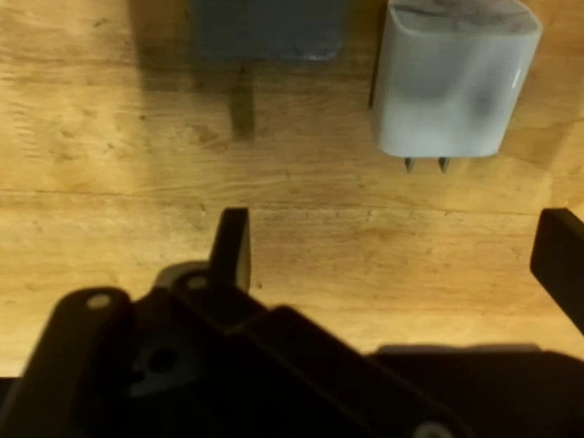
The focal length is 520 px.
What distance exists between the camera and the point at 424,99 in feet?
0.50

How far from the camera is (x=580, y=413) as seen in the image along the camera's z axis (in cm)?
7.4

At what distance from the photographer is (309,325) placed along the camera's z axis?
3.68 inches

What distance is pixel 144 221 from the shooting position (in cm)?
22.3

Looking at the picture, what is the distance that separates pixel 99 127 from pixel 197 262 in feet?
0.26

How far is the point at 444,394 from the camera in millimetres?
85

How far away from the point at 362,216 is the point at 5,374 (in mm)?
235

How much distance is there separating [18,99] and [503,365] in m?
0.17

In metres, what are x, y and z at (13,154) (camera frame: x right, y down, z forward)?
(-0.104, -0.024, 0.196)

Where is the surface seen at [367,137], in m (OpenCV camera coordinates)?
(0.029, -0.031, 0.195)

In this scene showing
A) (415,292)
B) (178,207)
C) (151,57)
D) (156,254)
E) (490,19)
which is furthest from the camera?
(415,292)

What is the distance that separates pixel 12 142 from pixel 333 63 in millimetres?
120

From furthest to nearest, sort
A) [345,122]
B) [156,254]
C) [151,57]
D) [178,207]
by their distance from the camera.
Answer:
[156,254], [178,207], [345,122], [151,57]

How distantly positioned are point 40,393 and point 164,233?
0.488ft

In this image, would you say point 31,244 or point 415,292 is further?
point 415,292

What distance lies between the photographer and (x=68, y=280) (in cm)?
24.9

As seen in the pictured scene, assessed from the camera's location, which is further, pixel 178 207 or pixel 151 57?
pixel 178 207

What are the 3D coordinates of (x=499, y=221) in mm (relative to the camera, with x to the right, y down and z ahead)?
(93, 1, 230)

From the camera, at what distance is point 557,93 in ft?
0.60

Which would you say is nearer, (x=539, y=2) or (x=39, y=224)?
(x=539, y=2)

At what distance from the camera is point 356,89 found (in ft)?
0.59

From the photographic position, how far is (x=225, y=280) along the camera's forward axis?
115 mm

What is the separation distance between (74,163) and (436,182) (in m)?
0.14
